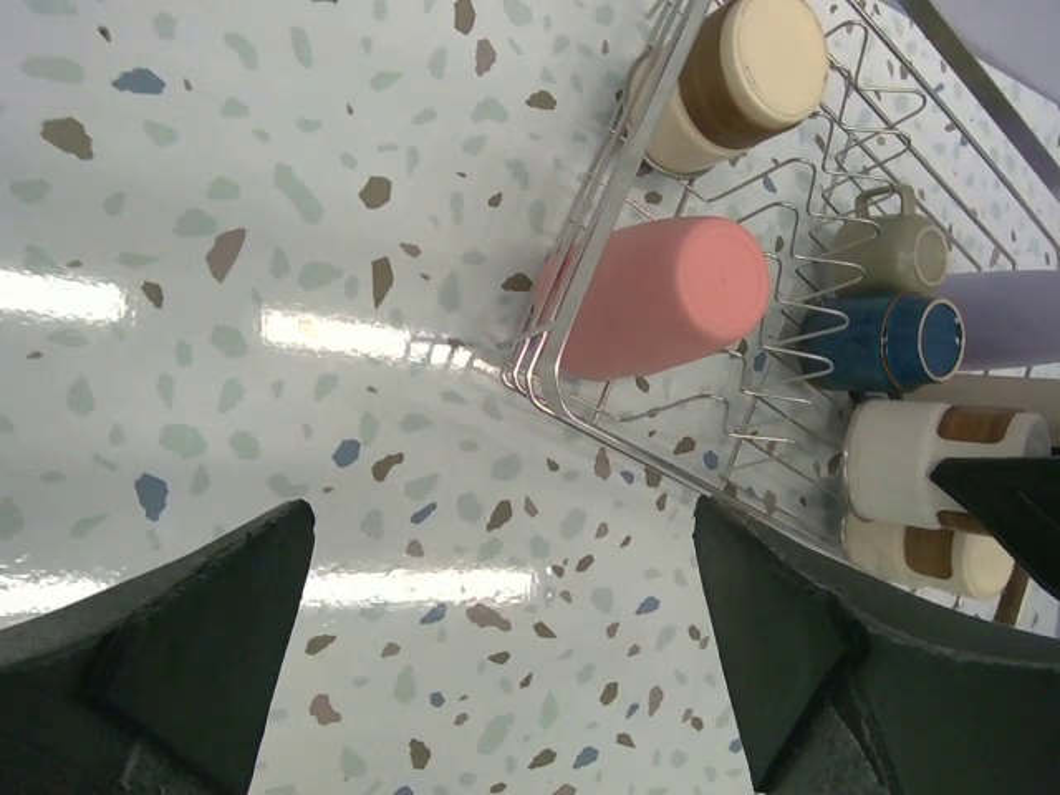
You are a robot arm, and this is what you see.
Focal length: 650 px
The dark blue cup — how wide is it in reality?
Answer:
6.0 cm
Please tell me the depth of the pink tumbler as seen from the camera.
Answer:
25.9 cm
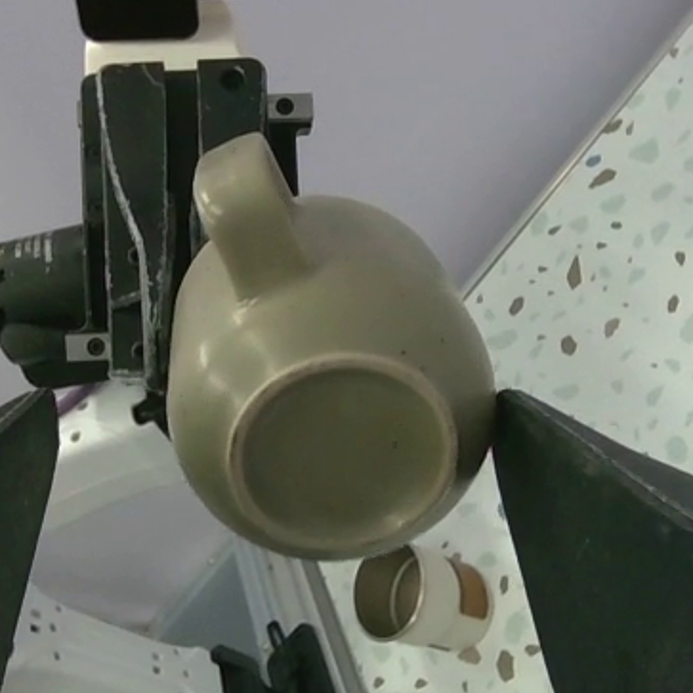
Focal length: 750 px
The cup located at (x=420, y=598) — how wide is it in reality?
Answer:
6.5 cm
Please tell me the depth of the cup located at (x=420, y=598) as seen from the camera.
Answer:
52.8 cm
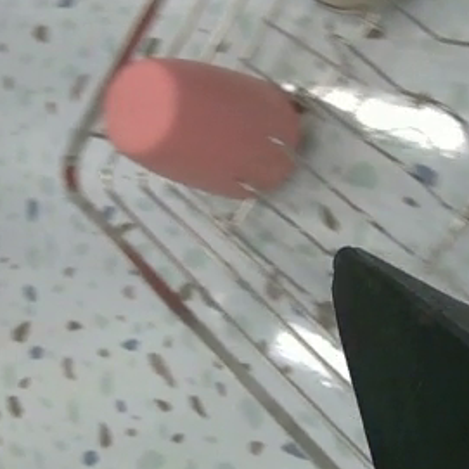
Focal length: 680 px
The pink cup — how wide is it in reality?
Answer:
6.6 cm
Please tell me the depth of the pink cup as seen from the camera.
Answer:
35.0 cm
